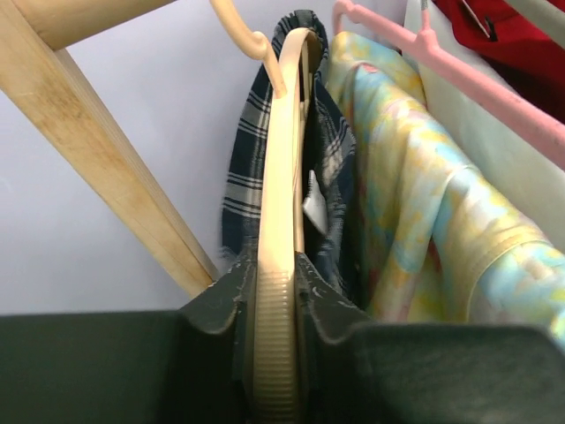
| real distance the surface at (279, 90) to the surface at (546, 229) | 6.6 inches |
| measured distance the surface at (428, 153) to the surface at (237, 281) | 6.0 inches |
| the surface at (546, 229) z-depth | 7.6 inches |
